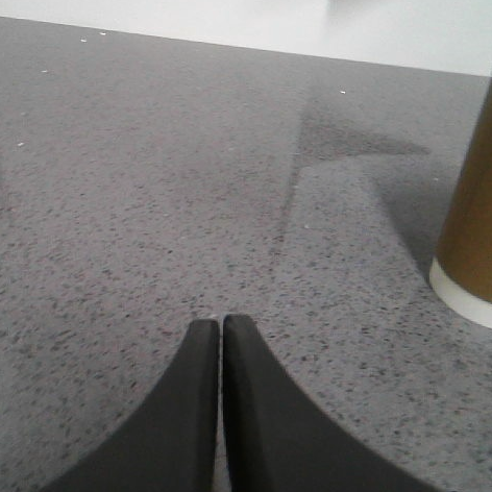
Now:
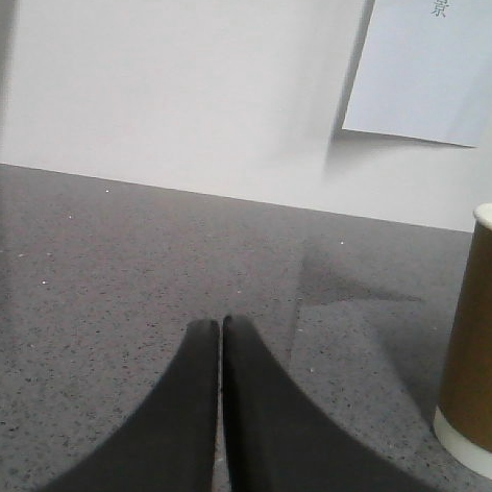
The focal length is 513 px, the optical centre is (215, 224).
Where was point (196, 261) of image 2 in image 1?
[185, 116]
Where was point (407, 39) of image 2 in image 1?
out of view
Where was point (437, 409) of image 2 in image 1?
[434, 260]
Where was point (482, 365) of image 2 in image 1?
[487, 216]
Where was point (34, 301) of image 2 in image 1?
[12, 164]
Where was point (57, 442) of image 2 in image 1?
[46, 304]
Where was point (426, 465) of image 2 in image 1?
[420, 314]
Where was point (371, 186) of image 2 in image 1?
[377, 27]
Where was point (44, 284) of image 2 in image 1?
[20, 145]
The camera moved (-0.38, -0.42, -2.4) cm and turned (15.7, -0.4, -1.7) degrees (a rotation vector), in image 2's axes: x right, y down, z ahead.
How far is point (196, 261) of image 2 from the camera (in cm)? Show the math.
Same point in image 1: (185, 116)
Lens distortion: small
With the camera's turn undone = (185, 116) rotated by (-15.7, 0.4, 1.7) degrees = (190, 257)
Disparity in x = 190 - 196 = -6 px, too small to triangulate
Estimated depth ≈ 45.0 cm
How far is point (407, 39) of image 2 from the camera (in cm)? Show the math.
Same point in image 1: out of view, so can't triangulate
Estimated depth ≈ 59.4 cm
